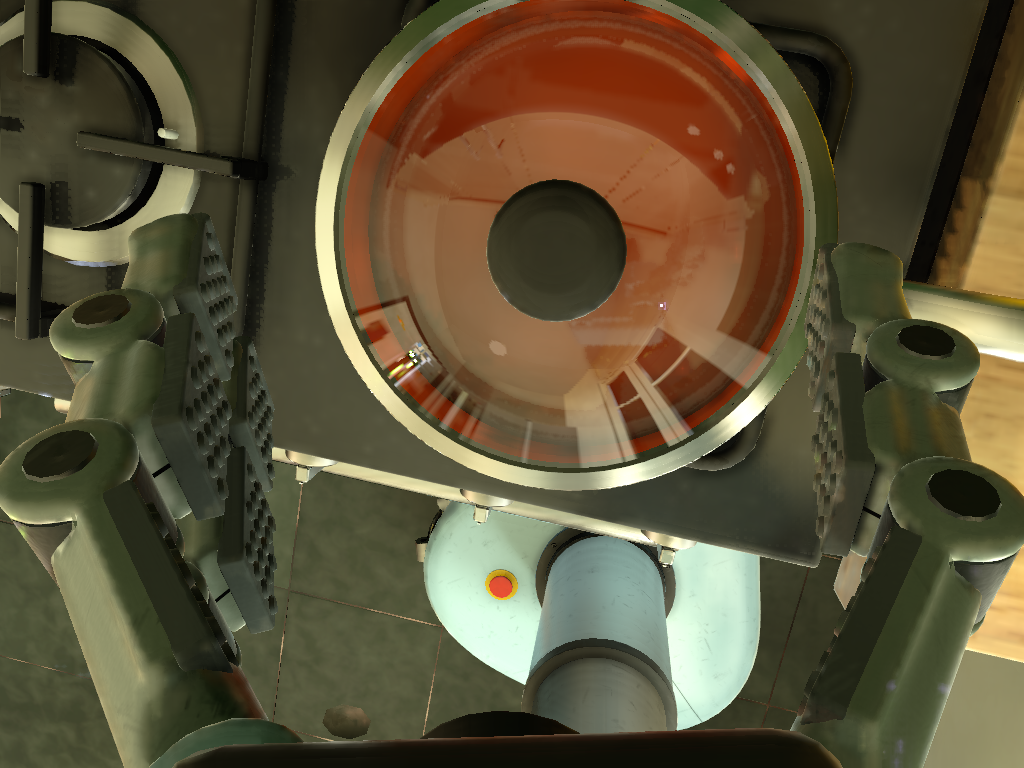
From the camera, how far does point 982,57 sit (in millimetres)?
396

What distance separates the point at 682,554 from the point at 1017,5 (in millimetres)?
841

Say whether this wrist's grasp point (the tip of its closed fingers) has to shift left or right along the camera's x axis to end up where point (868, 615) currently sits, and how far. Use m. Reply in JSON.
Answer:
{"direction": "right", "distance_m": 0.035}

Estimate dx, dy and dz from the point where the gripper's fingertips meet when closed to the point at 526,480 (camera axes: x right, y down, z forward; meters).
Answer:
(0.003, 0.049, 0.148)

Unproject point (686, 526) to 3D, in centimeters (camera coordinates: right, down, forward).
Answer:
(9.6, 7.8, 43.5)

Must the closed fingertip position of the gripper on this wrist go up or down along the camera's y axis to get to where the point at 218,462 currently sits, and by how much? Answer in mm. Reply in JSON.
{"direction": "down", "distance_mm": 24}

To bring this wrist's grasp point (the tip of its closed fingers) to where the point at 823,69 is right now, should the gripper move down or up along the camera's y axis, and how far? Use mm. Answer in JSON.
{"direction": "up", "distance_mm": 136}

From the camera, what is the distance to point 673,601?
111.1cm

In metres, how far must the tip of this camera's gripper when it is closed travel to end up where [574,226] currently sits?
0.087

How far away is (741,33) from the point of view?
250 millimetres

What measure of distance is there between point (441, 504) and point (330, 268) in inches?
39.44

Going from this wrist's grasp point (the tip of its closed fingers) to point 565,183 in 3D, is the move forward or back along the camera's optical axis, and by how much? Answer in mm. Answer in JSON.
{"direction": "forward", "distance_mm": 80}

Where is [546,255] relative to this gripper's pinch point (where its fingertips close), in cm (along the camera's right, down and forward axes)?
(0.8, -2.3, 8.3)

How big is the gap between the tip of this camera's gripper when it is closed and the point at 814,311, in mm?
51

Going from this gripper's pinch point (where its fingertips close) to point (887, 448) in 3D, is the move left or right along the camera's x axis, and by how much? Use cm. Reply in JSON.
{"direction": "right", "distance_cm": 4.5}

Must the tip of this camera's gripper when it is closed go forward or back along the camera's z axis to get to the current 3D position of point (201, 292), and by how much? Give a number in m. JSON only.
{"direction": "back", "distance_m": 0.026}

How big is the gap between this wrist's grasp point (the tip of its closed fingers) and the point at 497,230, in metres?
0.090

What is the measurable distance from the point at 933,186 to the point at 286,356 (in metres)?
0.364

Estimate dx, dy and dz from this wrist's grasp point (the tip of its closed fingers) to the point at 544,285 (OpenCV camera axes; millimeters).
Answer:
(7, -15, 85)

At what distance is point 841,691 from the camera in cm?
7.6
